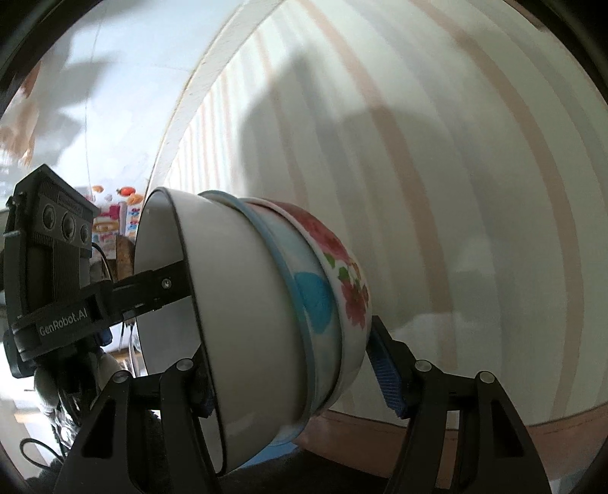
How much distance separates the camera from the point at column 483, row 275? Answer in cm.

Around 9.2 centimetres.

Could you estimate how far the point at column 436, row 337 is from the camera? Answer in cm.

Maybe 11.3 centimetres.

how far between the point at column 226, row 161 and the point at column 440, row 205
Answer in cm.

It's about 24.7 centimetres.

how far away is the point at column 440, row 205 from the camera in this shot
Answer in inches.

I'd say 4.2 inches.

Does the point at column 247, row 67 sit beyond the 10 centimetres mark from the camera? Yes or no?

yes

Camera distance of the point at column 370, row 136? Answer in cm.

Its depth is about 12.9 centimetres.

